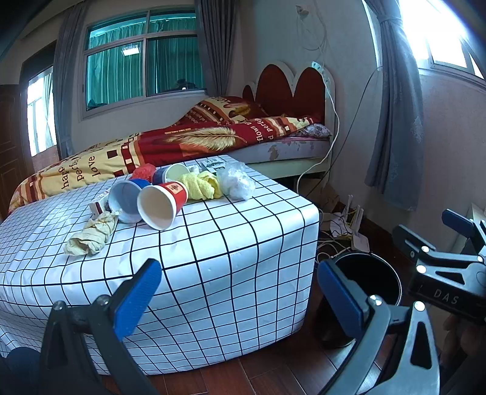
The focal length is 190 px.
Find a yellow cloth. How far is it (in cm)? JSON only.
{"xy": [203, 185], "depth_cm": 34.5}
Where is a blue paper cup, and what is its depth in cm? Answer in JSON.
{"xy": [124, 192], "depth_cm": 29.4}
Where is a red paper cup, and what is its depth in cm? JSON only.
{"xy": [159, 203], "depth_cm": 27.0}
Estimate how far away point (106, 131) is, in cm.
162.0
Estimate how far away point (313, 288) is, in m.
0.640
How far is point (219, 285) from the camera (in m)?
0.267
